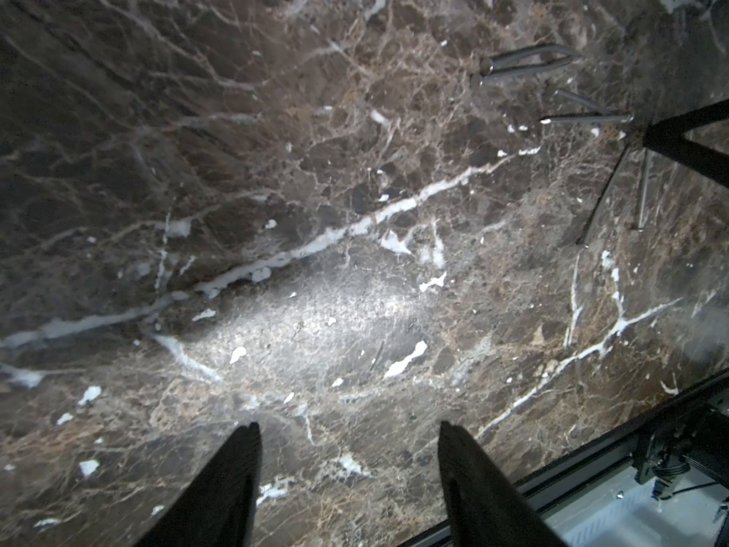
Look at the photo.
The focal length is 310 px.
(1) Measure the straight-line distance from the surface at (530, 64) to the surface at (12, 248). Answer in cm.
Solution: The Euclidean distance from the surface at (530, 64) to the surface at (12, 248) measures 24 cm.
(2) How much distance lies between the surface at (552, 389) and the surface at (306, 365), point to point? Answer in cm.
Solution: The vector from the surface at (552, 389) to the surface at (306, 365) has a length of 21 cm.
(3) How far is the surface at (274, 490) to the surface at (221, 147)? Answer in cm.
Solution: The vector from the surface at (274, 490) to the surface at (221, 147) has a length of 16 cm.
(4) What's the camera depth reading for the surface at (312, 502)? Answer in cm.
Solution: The camera is separated from the surface at (312, 502) by 18 cm.
